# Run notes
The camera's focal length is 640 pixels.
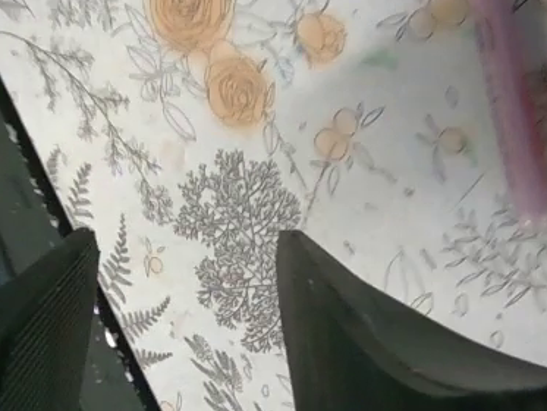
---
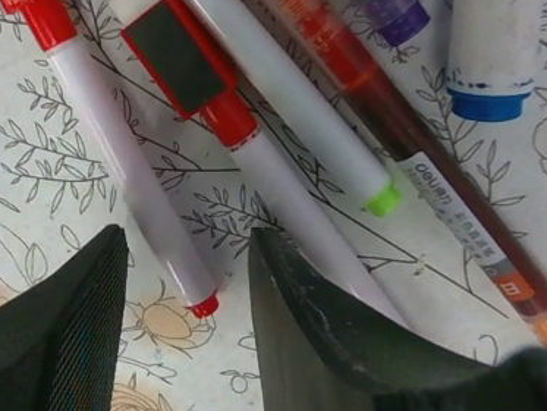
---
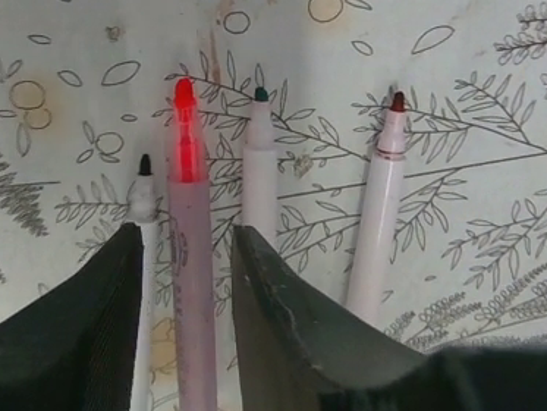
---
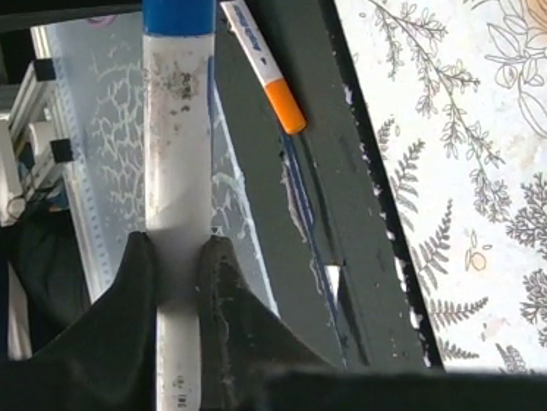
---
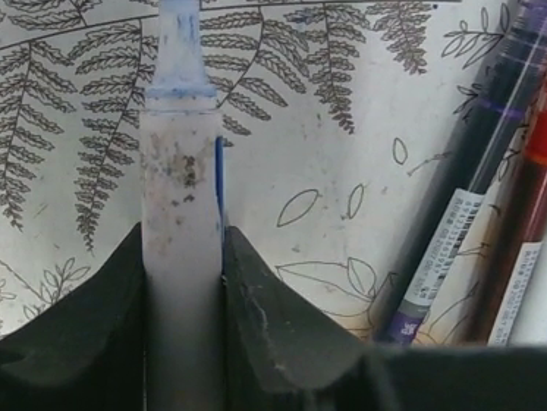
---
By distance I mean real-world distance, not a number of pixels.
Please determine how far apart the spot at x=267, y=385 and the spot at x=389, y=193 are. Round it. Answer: About 4 in.
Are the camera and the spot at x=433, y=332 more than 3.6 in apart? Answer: Yes.
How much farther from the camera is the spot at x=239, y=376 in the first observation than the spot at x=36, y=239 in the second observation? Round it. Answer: 5 in.
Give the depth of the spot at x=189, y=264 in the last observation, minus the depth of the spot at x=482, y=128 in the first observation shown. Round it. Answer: -4 in.
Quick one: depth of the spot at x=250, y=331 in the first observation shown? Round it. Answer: About 11 in.
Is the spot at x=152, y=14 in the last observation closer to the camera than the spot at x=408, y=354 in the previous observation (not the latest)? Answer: Yes.
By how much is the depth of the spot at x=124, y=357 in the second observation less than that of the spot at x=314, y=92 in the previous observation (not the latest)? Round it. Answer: 7 in.
